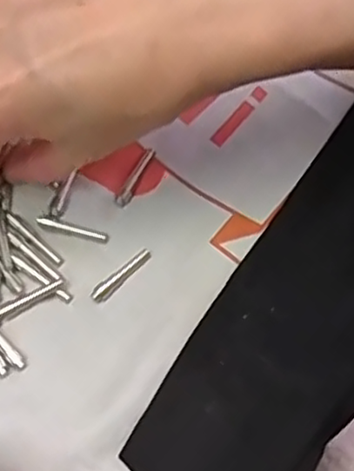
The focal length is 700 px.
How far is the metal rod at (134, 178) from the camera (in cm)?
29.1
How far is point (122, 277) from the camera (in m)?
0.28
